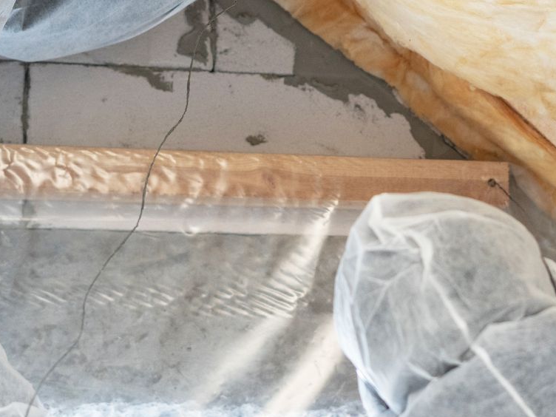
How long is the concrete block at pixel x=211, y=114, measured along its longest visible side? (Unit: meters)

0.65 meters.

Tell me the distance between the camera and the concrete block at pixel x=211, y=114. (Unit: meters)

I'd say 2.23 meters.

